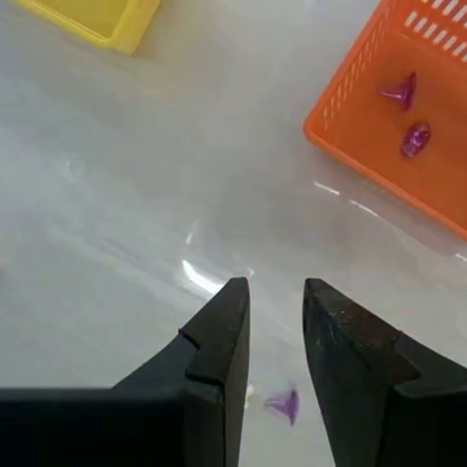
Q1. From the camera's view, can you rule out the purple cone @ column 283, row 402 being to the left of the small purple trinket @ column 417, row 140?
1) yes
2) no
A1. 2) no

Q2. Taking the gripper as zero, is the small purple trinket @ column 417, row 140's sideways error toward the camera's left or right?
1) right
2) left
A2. 1) right

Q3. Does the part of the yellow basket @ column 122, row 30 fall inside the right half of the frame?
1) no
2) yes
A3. 1) no

